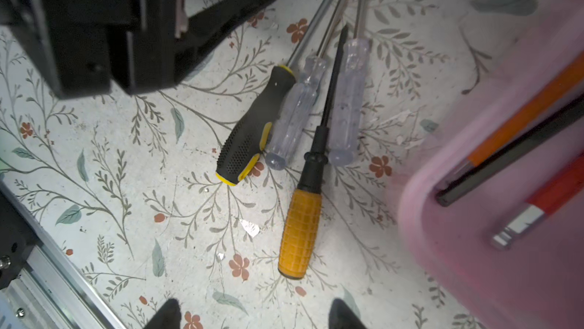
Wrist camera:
Query: With the camera turning rightward, would whatever is at the centre of the current view leave the shot earlier or later than the black shaft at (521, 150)?
Result: earlier
Query: In the camera's view, which direction should the gripper travel to get farther from the black shaft, right or left?
Result: left
